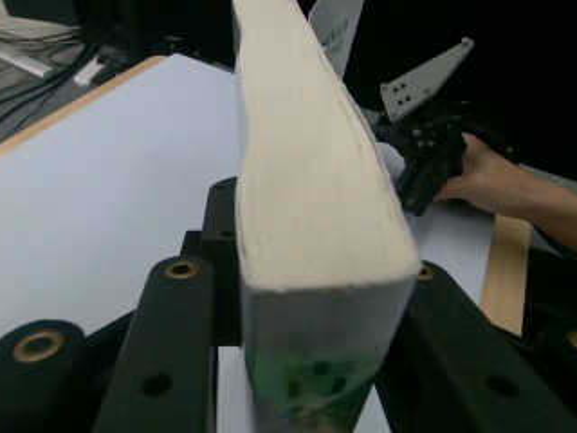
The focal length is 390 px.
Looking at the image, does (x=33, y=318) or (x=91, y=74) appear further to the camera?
(x=91, y=74)

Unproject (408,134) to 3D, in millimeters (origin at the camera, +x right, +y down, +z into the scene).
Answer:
(111, -77, 378)

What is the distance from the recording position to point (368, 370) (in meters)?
0.068

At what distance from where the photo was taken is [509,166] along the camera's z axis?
0.393 meters

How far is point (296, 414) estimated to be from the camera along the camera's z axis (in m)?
0.075

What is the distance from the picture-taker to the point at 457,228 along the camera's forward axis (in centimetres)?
44.0

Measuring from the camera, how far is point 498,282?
0.423m

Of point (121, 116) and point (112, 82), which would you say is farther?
point (112, 82)

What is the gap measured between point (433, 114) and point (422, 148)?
0.110ft

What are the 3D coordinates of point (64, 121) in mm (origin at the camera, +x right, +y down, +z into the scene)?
(-279, -118, 459)

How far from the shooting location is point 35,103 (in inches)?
59.24

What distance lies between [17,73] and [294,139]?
2068 mm

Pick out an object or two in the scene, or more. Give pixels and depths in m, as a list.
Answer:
- cream page block [312, 181]: 0.063 m

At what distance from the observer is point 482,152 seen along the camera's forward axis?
39.4 cm

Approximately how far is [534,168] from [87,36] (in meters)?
1.964

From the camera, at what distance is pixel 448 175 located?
391 millimetres

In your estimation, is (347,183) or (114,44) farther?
(114,44)

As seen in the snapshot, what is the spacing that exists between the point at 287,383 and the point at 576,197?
0.416 m
